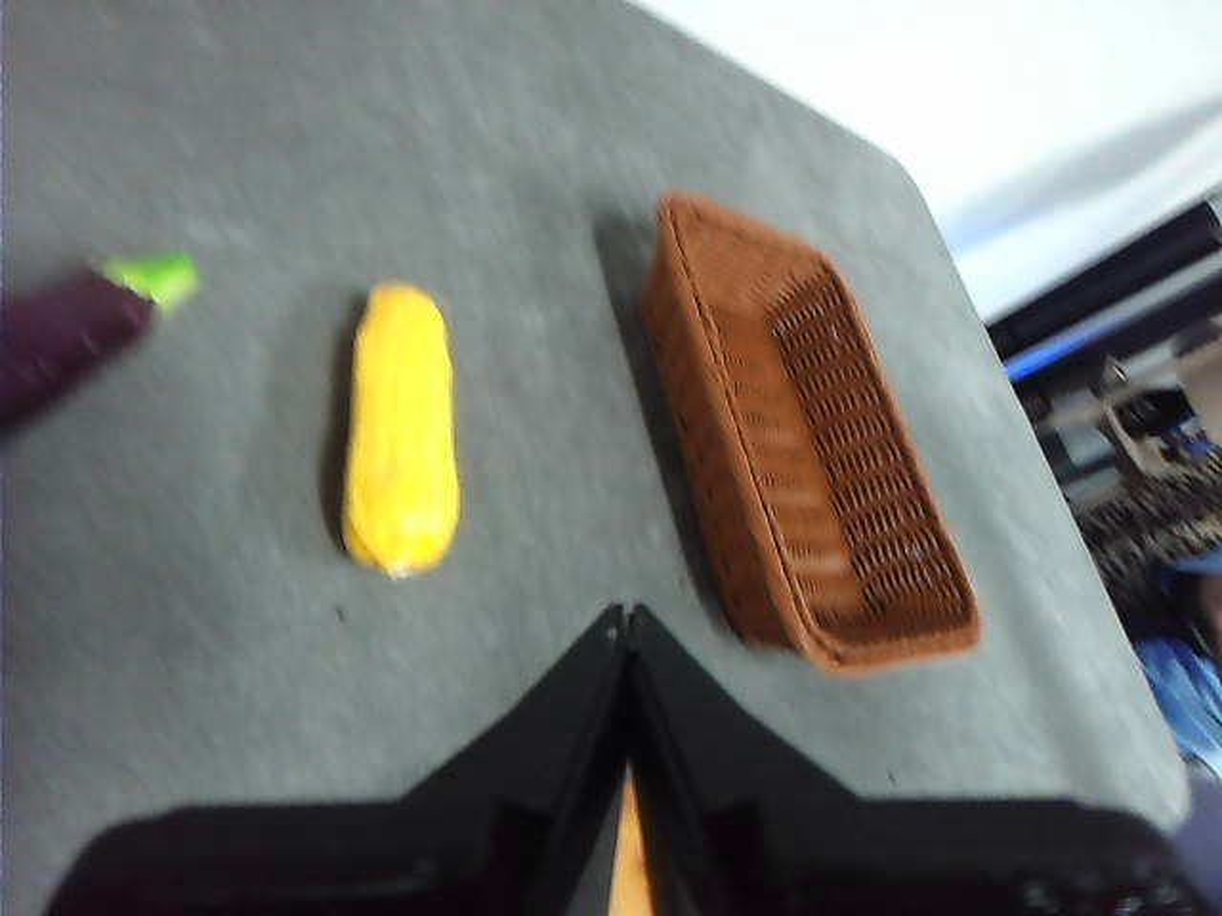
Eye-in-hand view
**To set a sponge in the same half of the image as the basket at column 833, row 562, should the robot put it in the left or right half?**
right

**Which would hide a larger part of the camera image when carried close to the lens, the basket at column 833, row 562 or the yellow oblong vegetable at column 401, row 487?**
the basket

**If the yellow oblong vegetable at column 401, row 487 and the basket at column 833, row 562 were each packed in a box cut exactly to size, which box would the basket at column 833, row 562 go into, the bigger box or the smaller box?**
the bigger box

